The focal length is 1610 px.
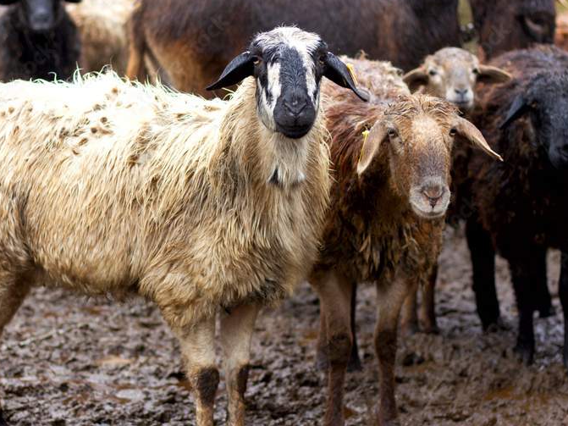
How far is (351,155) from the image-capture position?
942 centimetres

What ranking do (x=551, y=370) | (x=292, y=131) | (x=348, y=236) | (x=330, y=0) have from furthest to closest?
(x=330, y=0) > (x=551, y=370) > (x=348, y=236) > (x=292, y=131)

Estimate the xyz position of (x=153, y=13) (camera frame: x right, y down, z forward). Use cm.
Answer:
(-128, -196, 1574)

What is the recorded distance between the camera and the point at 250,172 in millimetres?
8260

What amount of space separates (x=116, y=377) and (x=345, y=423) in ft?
6.47

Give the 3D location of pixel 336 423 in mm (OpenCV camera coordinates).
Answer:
(309, 1242, 9461)

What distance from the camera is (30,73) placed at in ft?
51.3

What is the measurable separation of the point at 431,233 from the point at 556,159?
1.10 m

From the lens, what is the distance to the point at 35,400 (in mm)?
10543

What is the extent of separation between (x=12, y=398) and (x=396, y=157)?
11.3 feet

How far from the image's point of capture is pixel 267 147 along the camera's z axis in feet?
26.4

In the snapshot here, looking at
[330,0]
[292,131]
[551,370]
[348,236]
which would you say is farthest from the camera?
[330,0]

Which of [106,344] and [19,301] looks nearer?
[19,301]

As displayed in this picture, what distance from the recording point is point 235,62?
8.06 meters

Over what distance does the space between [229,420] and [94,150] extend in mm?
1692

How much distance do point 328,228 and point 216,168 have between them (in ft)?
4.00

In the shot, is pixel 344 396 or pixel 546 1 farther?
pixel 546 1

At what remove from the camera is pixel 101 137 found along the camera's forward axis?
9.03 m

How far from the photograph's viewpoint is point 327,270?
9.57 metres

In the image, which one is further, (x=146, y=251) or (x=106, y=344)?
(x=106, y=344)

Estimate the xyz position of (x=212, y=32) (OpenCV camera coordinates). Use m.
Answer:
(-0.69, -1.72, 15.31)

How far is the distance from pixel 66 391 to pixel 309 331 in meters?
2.70

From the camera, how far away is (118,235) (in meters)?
8.65
